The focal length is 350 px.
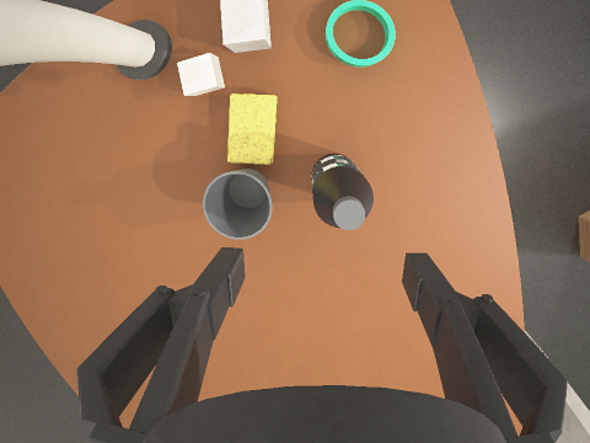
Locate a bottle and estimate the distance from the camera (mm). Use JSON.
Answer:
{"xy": [338, 190], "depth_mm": 353}

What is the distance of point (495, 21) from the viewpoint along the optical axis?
1.006 meters

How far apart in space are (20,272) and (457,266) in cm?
85.2

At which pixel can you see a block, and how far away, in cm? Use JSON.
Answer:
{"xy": [200, 74], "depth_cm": 42.0}

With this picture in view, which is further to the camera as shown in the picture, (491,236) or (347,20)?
(491,236)

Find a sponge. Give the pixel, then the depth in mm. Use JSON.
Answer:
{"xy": [252, 128], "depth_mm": 453}

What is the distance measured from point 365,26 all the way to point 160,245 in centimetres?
45.7

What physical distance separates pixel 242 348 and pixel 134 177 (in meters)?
0.350

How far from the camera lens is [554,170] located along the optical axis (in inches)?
46.20

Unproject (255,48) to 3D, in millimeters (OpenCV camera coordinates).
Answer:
(-55, -232, 436)

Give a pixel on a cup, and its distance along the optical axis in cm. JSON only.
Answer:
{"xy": [237, 203], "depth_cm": 51.8}

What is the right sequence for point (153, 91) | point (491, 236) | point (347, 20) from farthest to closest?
point (491, 236), point (153, 91), point (347, 20)

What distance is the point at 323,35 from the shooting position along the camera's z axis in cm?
44.1

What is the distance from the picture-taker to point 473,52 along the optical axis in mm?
1053

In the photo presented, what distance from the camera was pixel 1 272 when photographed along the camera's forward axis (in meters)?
0.587

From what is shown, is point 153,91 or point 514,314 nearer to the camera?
point 153,91

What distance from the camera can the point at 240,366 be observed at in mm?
624

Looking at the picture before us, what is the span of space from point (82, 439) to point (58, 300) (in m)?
2.105

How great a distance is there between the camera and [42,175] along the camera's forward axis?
516 mm

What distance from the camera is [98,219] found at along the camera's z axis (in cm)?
53.8

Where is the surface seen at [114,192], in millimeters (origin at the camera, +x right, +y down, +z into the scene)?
(-292, -47, 522)
